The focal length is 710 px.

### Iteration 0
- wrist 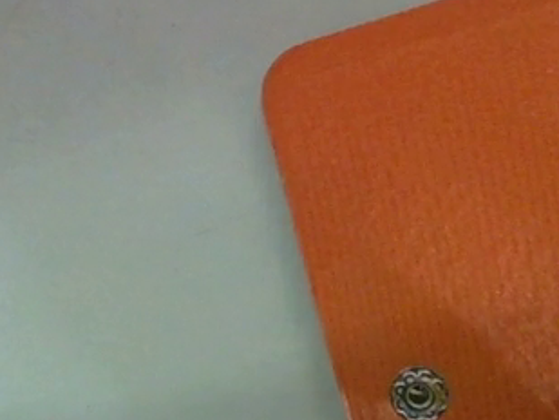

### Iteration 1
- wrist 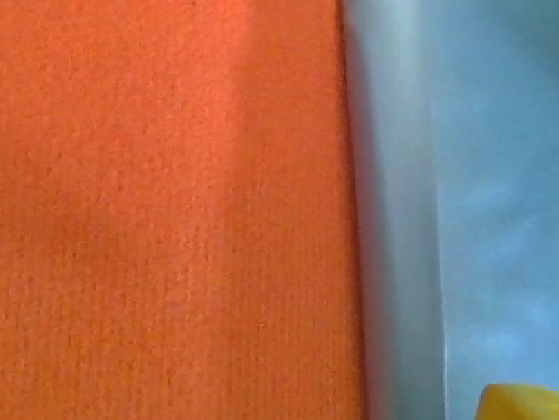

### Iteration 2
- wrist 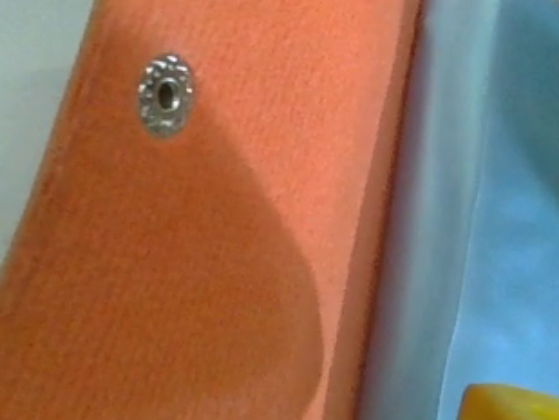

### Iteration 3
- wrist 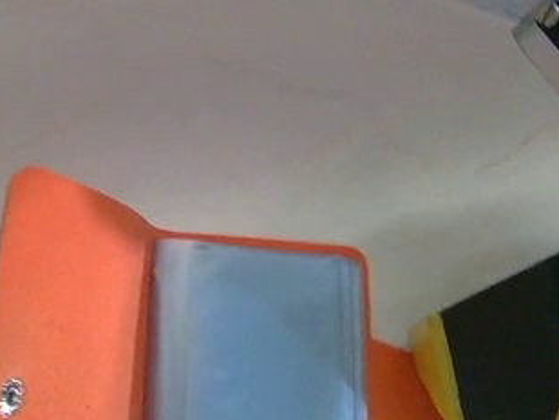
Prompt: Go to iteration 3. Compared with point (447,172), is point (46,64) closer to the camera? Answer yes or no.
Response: yes

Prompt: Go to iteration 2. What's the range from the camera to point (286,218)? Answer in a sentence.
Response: Judging by eye, point (286,218) is 9.0 centimetres from the camera.

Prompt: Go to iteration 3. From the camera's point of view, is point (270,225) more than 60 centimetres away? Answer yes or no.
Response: no

